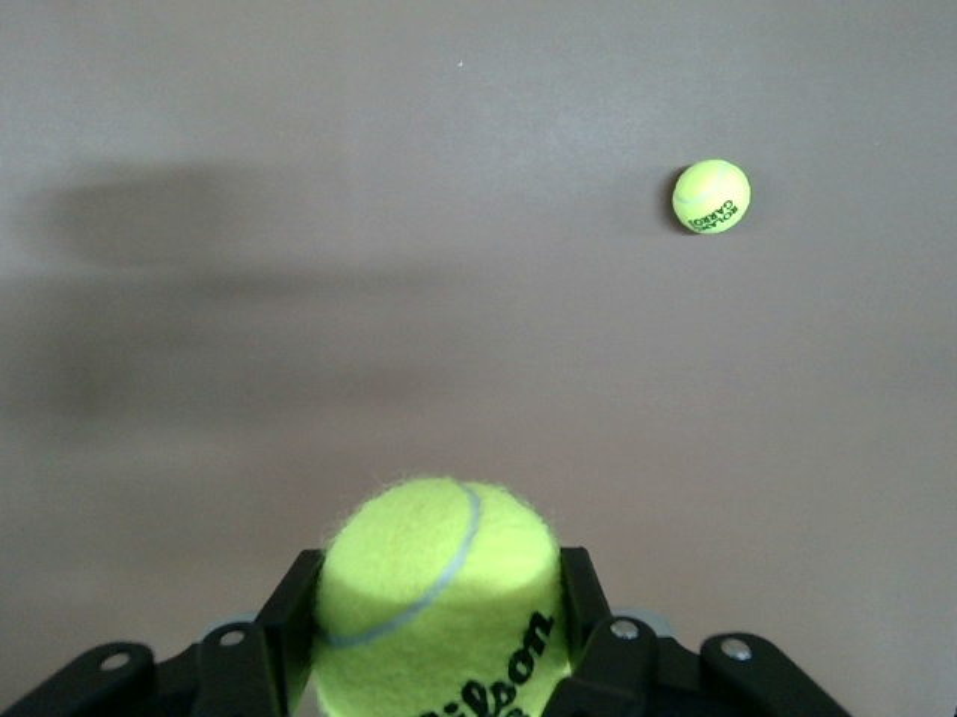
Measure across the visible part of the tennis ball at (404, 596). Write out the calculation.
Physical span ≈ 5.7 cm
Opposite edges: (317, 596), (561, 596)
Span in the image = 561 − 317 = 244 px
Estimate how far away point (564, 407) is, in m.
0.640
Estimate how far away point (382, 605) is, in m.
0.123
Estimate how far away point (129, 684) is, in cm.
9.9
